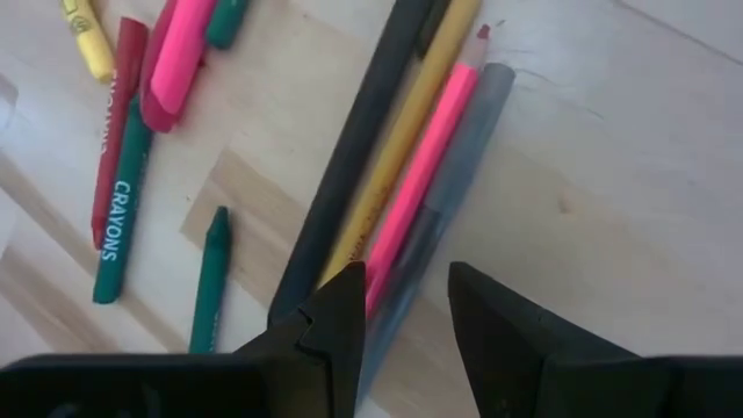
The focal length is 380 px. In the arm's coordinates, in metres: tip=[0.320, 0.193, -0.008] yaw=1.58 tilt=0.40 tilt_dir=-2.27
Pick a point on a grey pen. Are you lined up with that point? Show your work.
Grey pen: pixel (464, 163)
Going straight down, the gripper lands at: (412, 273)
Offset right in the image ~ 0.014 m
Offset up in the image ~ 0.033 m
Image right, in the arm's axes = (cos(yaw), sin(yaw)) = (cos(1.58), sin(1.58)) = (-0.009, 1.000)
Image up, in the arm's axes = (-sin(yaw), cos(yaw)) = (-1.000, -0.009)
Move = offset right * image right + offset up * image up = 0.014 * (-0.009, 1.000) + 0.033 * (-1.000, -0.009) = (-0.033, 0.014) m
Goal = tip + move = (0.320, 0.193) + (-0.033, 0.014) = (0.287, 0.207) m
Distance to move = sqrt((-0.033)**2 + 0.014**2) = 0.036 m
Lined up (within 0.02 m)? 0.036 >= 0.02, so no
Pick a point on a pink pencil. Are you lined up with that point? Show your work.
Pink pencil: pixel (423, 185)
Going straight down, the gripper lands at: (412, 273)
Offset right in the image ~ 0.002 m
Offset up in the image ~ 0.027 m
Image right, in the arm's axes = (cos(yaw), sin(yaw)) = (cos(1.58), sin(1.58)) = (-0.009, 1.000)
Image up, in the arm's axes = (-sin(yaw), cos(yaw)) = (-1.000, -0.009)
Move = offset right * image right + offset up * image up = 0.002 * (-0.009, 1.000) + 0.027 * (-1.000, -0.009) = (-0.027, 0.002) m
Goal = tip + move = (0.320, 0.193) + (-0.027, 0.002) = (0.293, 0.195) m
Distance to move = sqrt((-0.027)**2 + 0.002**2) = 0.027 m
Lined up (within 0.02 m)? 0.027 >= 0.02, so no
